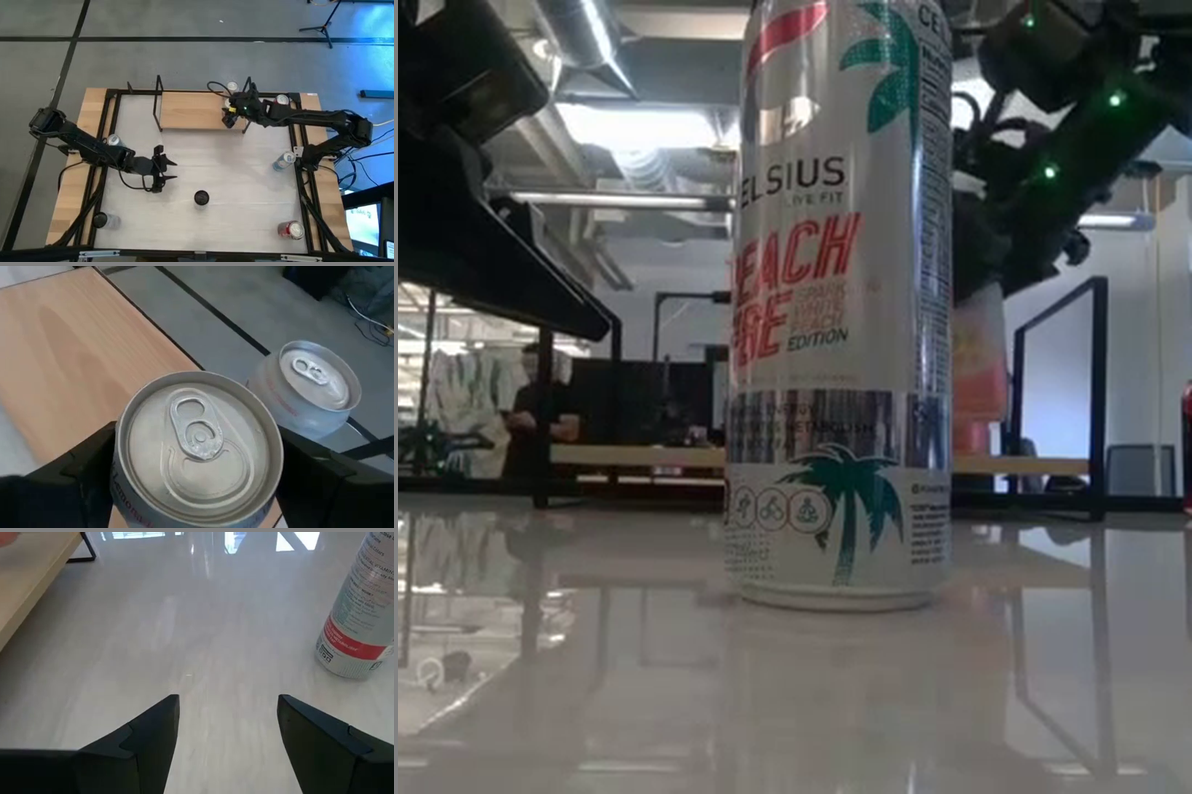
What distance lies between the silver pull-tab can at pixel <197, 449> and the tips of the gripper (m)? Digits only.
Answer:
0.030
